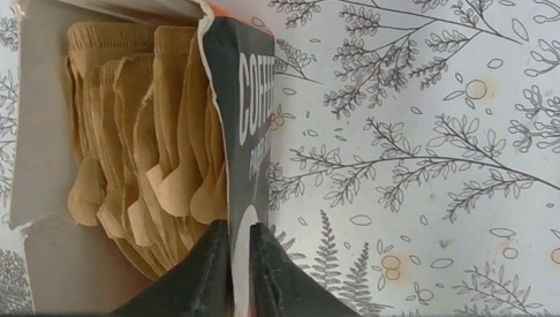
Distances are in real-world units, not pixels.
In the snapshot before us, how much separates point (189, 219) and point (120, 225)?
25mm

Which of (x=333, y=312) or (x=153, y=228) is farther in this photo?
(x=153, y=228)

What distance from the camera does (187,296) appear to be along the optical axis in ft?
0.287

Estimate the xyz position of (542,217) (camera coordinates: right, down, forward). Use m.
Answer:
(0.123, 0.028, 0.243)

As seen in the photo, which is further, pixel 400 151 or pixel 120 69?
pixel 400 151

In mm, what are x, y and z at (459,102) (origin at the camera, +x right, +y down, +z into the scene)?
(83, -26, 239)

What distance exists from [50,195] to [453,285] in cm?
19.6

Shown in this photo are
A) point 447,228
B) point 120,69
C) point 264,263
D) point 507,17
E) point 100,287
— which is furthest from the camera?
point 447,228

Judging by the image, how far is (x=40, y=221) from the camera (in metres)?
0.158

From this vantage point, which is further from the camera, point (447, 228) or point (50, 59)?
point (447, 228)

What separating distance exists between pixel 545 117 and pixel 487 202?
4.6cm

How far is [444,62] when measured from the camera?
23.7 cm

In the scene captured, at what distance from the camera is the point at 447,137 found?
0.797 ft

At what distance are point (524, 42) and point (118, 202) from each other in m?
0.188

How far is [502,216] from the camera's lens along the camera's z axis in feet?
0.806

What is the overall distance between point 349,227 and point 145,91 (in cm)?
14.0

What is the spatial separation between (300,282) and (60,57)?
0.110 m

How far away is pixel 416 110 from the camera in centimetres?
24.3

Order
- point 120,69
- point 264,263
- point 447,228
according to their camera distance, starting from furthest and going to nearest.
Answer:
point 447,228, point 120,69, point 264,263

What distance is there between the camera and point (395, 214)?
0.253 meters

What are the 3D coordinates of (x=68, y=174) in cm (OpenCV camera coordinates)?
(-7.1, 0.5, 16.2)

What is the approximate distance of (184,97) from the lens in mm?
148

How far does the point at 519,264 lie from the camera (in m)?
0.249
